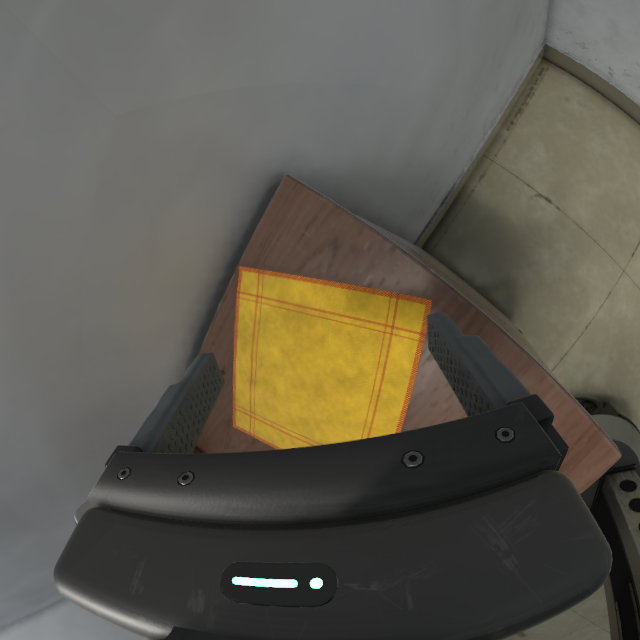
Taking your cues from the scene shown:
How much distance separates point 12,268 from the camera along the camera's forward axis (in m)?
0.127

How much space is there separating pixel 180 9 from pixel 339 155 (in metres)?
0.260

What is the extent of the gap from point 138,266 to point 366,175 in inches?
13.43

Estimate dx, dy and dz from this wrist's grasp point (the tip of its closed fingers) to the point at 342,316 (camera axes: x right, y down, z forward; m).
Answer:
(0.020, -0.019, 0.112)

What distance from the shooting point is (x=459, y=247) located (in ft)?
3.033

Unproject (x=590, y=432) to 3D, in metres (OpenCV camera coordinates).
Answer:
(0.225, 0.093, 0.167)

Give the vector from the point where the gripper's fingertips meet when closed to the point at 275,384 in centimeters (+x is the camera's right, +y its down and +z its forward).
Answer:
(-4.7, 5.2, 16.0)

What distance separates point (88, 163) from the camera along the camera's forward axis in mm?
136

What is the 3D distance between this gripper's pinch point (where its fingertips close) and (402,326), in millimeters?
110

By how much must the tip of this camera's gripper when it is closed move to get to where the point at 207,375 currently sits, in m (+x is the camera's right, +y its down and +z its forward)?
(-0.056, 0.012, -0.010)

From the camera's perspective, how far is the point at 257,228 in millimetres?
298

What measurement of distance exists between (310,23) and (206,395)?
289mm

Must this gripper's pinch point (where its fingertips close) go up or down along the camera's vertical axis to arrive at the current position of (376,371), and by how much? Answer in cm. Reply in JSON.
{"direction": "down", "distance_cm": 2.9}

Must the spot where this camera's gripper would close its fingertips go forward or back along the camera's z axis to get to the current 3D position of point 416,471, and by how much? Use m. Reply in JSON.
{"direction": "back", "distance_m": 0.101}

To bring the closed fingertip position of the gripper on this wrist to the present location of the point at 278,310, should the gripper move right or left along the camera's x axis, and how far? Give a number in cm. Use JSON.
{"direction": "left", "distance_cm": 4.1}

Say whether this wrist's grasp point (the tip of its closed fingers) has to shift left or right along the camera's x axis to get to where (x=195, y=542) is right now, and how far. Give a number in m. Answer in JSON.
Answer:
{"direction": "left", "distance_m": 0.023}

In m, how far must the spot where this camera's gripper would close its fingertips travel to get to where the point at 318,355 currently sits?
0.131

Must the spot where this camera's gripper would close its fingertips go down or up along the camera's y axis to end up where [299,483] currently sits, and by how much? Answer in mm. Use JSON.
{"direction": "down", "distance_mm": 17}

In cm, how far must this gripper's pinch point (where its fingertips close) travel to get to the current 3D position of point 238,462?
9.3

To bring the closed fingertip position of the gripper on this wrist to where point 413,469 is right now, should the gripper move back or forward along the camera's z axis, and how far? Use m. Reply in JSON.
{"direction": "back", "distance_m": 0.100}
